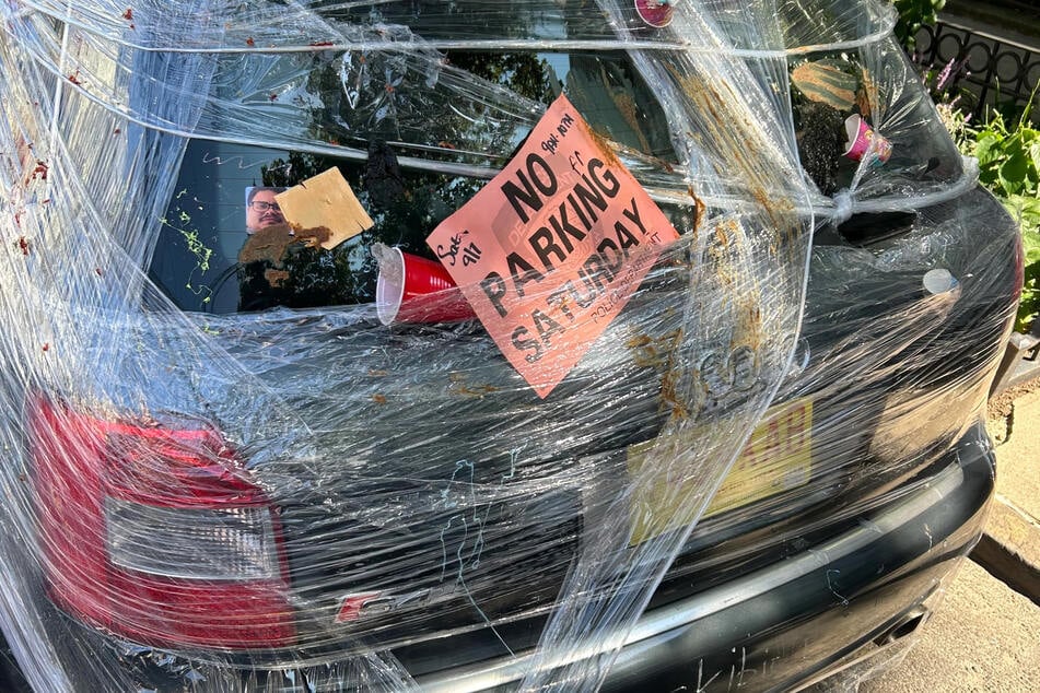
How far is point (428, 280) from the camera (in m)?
1.493
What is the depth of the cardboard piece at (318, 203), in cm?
151.5
